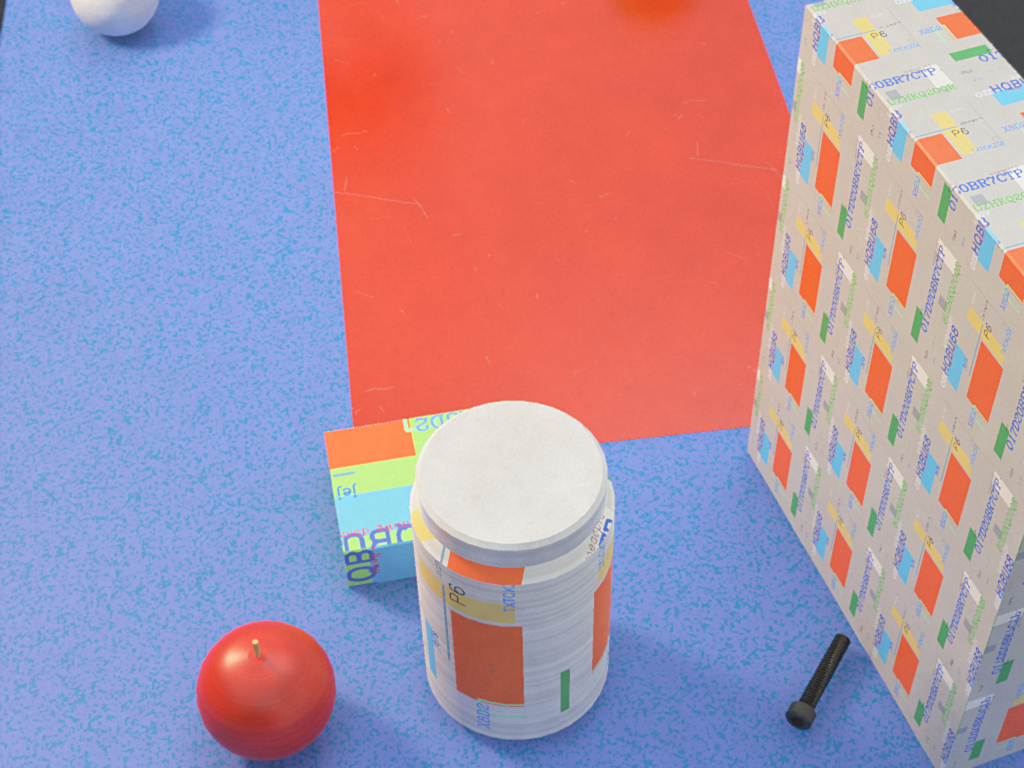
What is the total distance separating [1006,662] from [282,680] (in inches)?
11.71

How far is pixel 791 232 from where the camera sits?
2.424 feet

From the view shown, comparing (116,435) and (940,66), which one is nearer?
(940,66)

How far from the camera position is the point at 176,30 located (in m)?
1.12

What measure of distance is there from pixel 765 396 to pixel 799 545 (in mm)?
75

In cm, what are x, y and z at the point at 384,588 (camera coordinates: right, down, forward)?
(-6.1, 9.8, 81.6)

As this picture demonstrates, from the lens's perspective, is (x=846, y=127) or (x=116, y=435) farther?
(x=116, y=435)

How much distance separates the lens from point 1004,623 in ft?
2.15

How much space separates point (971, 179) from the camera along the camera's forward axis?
1.953 ft

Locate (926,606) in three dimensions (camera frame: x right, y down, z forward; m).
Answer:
(0.172, 0.092, 0.709)

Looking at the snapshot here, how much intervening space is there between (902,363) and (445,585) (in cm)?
20.1

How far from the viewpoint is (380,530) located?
0.80 m

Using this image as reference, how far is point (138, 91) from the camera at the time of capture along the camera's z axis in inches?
42.27

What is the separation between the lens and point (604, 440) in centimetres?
87.4

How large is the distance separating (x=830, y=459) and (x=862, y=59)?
0.20 metres

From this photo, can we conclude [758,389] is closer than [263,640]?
No

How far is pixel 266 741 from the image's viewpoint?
0.72m
